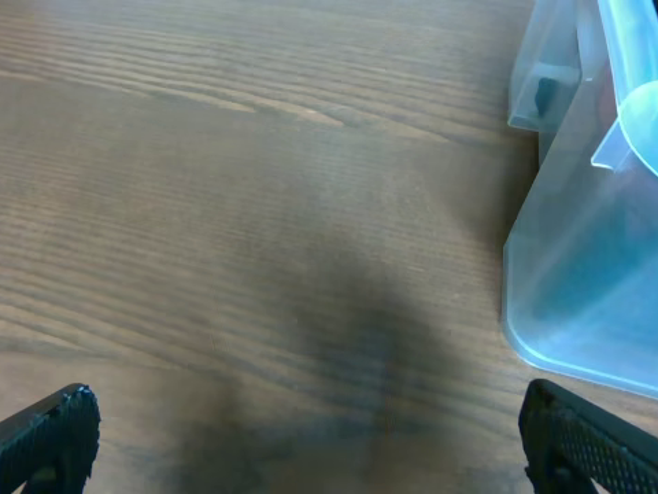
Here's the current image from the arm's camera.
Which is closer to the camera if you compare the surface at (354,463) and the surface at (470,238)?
The surface at (354,463).

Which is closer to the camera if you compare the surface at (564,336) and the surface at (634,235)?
The surface at (634,235).

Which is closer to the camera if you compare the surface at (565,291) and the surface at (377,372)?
The surface at (565,291).

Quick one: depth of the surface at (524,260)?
20.8 centimeters.

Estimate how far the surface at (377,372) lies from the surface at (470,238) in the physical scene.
9.7 centimeters.

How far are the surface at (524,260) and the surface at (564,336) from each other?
3.9 centimeters.

